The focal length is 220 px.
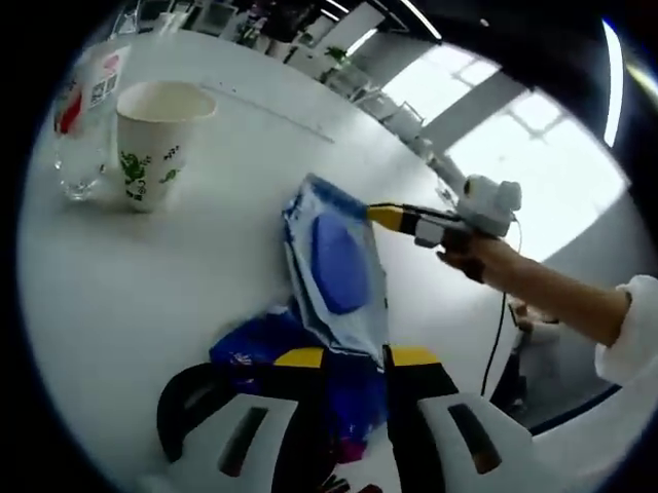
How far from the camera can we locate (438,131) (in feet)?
8.026

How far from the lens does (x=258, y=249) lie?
0.551 feet

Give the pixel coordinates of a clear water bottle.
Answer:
[83, 124]

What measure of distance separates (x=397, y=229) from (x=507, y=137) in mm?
2672

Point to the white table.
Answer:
[122,309]

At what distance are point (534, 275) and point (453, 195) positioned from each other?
1.436 m

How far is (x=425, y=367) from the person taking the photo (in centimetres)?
7.9

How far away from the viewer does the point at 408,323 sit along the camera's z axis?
0.257 m

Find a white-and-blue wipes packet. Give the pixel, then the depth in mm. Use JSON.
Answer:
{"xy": [339, 262], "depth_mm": 191}

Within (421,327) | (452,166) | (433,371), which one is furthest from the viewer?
(452,166)

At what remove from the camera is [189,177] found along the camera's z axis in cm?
14.9

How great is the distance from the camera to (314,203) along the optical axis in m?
0.221

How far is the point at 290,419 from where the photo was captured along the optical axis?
0.057m

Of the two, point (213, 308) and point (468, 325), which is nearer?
point (213, 308)

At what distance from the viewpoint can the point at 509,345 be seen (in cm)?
62.3

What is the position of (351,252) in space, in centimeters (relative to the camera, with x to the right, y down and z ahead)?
(0.1, -0.1, 21.7)

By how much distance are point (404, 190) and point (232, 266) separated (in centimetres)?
49.3

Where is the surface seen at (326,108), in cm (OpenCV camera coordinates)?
(-6.9, -41.7, 52.6)

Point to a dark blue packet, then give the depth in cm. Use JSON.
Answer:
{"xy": [257, 344], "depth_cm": 11.1}

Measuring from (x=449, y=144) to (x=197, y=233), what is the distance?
2949 millimetres

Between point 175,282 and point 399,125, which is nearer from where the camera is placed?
point 175,282
